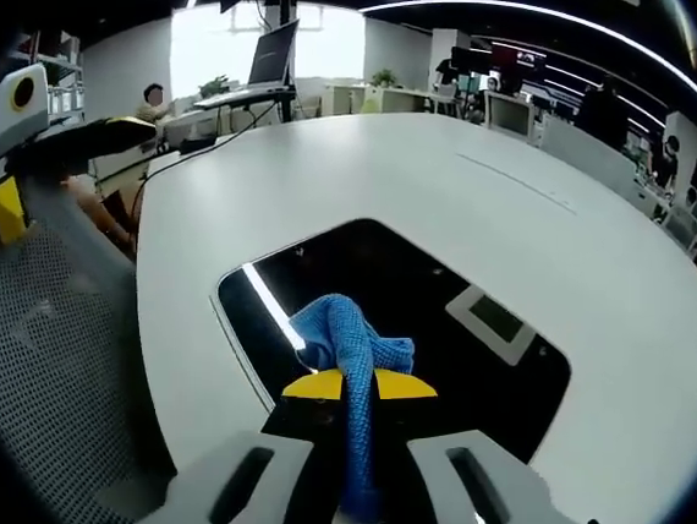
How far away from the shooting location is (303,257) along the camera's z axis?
0.200 meters

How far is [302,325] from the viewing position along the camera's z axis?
134 millimetres

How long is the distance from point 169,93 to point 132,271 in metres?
4.643

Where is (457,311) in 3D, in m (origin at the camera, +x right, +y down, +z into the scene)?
(0.074, 0.034, 0.161)

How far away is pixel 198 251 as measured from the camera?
208 millimetres

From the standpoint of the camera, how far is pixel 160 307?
0.157 metres

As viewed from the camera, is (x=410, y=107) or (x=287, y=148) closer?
(x=287, y=148)

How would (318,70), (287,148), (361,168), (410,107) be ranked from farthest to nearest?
(318,70), (410,107), (287,148), (361,168)

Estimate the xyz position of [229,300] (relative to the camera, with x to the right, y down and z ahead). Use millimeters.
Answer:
(-83, 27, 164)

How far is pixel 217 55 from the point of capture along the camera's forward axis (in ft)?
9.211

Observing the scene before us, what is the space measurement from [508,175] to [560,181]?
0.727 feet

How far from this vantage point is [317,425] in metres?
0.064

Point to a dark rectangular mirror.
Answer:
[429, 314]

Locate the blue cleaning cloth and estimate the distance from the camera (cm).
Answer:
(346, 338), 11.3 cm

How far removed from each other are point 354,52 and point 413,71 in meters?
1.743

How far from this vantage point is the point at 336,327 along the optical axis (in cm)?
12.1

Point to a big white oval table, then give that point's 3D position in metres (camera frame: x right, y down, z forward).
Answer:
(307, 179), at (-0.055, -0.110, 0.327)

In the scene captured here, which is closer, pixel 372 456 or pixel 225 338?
pixel 372 456

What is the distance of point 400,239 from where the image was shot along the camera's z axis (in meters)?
0.221

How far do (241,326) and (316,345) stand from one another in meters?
0.056
